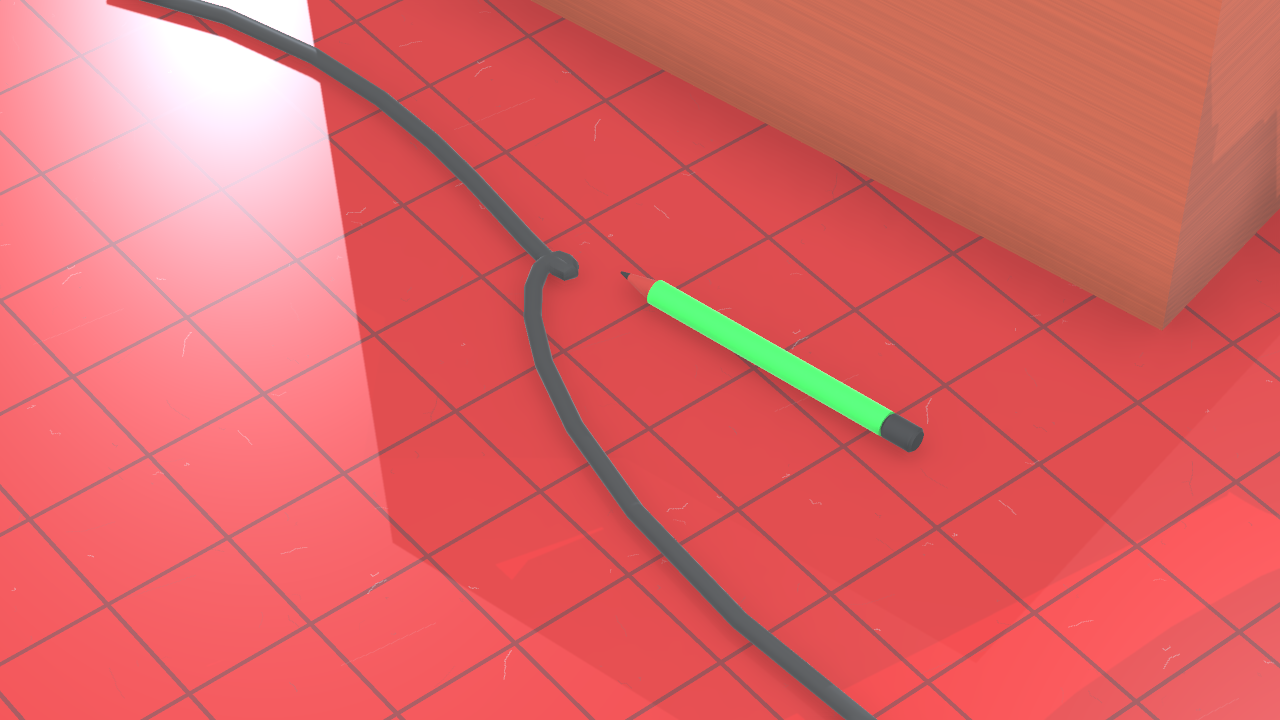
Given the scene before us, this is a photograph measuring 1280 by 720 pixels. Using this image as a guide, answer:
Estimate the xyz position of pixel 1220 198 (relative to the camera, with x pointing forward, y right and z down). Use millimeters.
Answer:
(1187, 196, -55)

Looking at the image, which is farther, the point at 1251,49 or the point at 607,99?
the point at 607,99

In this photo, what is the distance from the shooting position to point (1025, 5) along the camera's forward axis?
1.154 m

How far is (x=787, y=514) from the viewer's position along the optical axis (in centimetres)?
113.9

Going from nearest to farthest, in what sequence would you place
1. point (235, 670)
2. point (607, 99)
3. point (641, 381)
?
1. point (235, 670)
2. point (641, 381)
3. point (607, 99)

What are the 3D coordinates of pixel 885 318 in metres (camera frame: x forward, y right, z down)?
(1.203, 0.084, -0.014)

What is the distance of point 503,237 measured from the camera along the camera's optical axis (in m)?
1.227

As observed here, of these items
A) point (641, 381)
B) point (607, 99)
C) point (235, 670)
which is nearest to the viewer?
point (235, 670)

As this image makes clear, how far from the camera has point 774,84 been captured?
125.7 centimetres

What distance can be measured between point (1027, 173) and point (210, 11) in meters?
0.315

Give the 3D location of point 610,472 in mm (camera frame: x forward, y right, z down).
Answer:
(1141, -10, 37)

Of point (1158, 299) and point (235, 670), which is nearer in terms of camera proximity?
point (235, 670)

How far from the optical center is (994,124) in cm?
119.6

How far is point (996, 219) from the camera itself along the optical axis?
1223mm

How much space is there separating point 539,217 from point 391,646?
20.1 centimetres

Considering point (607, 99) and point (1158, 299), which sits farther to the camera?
point (607, 99)

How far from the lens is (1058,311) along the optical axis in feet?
3.961

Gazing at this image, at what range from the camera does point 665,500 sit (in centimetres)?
114.2

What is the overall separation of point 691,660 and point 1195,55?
0.250 metres

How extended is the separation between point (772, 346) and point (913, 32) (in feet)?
0.388

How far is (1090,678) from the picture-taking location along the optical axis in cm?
109.4

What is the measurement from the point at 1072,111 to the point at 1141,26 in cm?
5.2
